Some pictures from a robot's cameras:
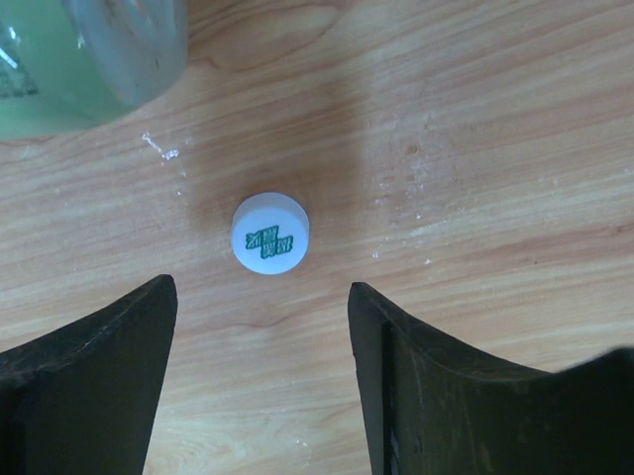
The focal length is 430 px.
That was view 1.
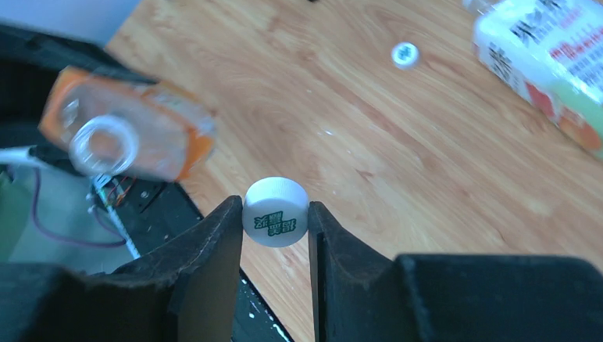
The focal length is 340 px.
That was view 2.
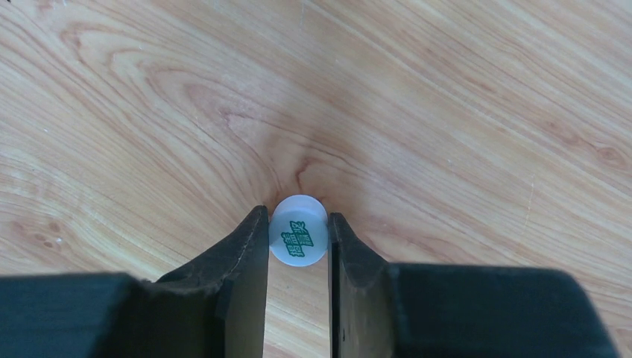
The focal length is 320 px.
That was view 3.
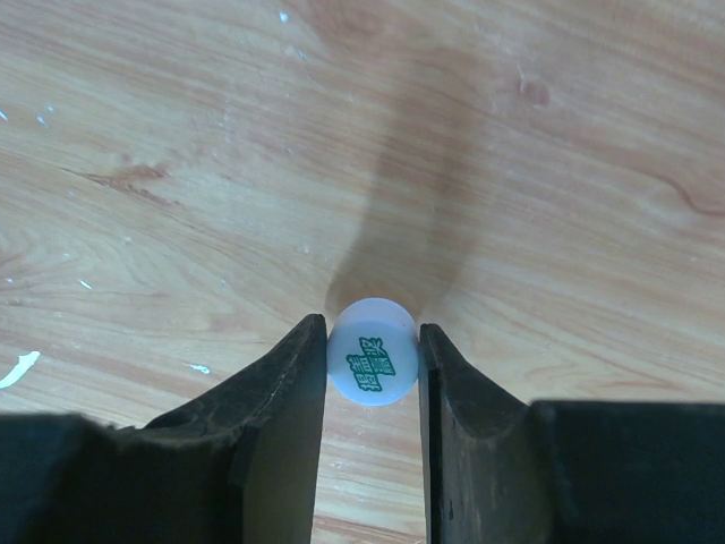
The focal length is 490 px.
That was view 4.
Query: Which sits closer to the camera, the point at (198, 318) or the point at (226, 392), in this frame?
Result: The point at (226, 392).
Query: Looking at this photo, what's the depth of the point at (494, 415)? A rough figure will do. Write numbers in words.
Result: Seventy-five millimetres.
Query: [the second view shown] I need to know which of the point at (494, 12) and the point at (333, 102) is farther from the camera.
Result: The point at (333, 102).
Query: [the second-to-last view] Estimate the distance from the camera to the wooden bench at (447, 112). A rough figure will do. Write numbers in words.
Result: One hundred thirty-six millimetres.
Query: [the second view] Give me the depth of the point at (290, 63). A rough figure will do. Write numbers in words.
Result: Four hundred eighty-eight millimetres.
